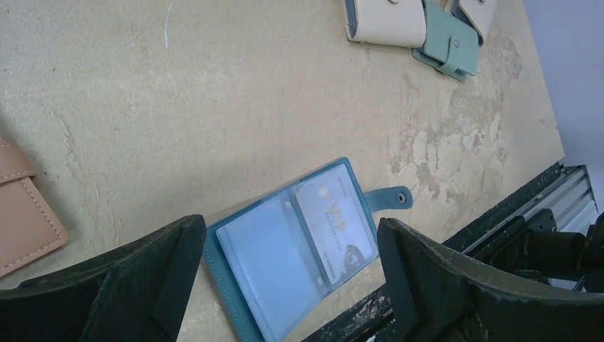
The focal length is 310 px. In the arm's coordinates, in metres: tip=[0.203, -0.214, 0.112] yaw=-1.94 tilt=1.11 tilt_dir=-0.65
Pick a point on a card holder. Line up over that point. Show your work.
Card holder: pixel (288, 249)
Where the gripper would land: (236, 226)
Gap right in the image ≈ 0.045 m
Gap up in the image ≈ -0.018 m
Image right, in the arm's axes = (cos(yaw), sin(yaw)) = (cos(-1.94), sin(-1.94)) = (-0.361, -0.933)
Image up, in the arm's axes = (-sin(yaw), cos(yaw)) = (0.933, -0.361)
Move = gap right × image right + gap up × image up = 0.045 × (-0.361, -0.933) + (-0.018) × (0.933, -0.361) = (-0.033, -0.035) m
Target = tip + move = (0.203, -0.214) + (-0.033, -0.035) = (0.170, -0.249) m
Distance to move = √((-0.033)² + (-0.035)²) = 0.048 m
Lined up before moving (within 0.02 m)? 0.048 ≥ 0.02, so no
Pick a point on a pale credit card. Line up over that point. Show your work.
Pale credit card: pixel (325, 195)
Where the gripper would land: (236, 226)
Gap right in the image ≈ 0.081 m
Gap up in the image ≈ 0.028 m
Image right, in the arm's axes = (cos(yaw), sin(yaw)) = (cos(-1.94), sin(-1.94)) = (-0.361, -0.933)
Image up, in the arm's axes = (-sin(yaw), cos(yaw)) = (0.933, -0.361)
Move = gap right × image right + gap up × image up = 0.081 × (-0.361, -0.933) + 0.028 × (0.933, -0.361) = (-0.003, -0.086) m
Target = tip + move = (0.203, -0.214) + (-0.003, -0.086) = (0.200, -0.300) m
Distance to move = √((-0.003)² + (-0.086)²) = 0.086 m
Lined up before moving (within 0.02 m)? 0.086 ≥ 0.02, so no
